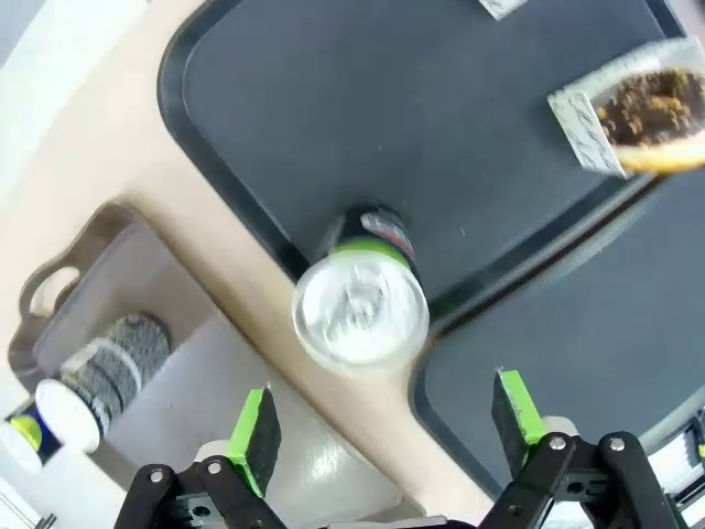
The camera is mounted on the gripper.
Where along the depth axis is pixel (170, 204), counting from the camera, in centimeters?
approx. 26.1 centimeters
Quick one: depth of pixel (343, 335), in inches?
approx. 6.0 inches
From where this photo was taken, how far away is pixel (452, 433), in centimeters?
approx. 31.2 centimeters
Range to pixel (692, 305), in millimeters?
approx. 255 millimeters
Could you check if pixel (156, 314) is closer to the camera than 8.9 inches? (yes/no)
no
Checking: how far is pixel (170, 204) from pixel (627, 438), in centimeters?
approx. 28.5 centimeters
